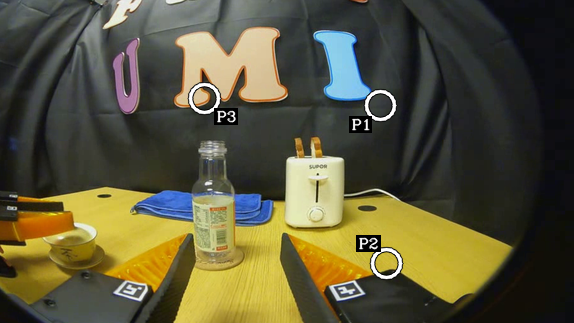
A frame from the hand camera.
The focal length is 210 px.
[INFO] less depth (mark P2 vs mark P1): mark P2
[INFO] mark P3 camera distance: 0.603 m
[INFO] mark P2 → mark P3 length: 0.692 m
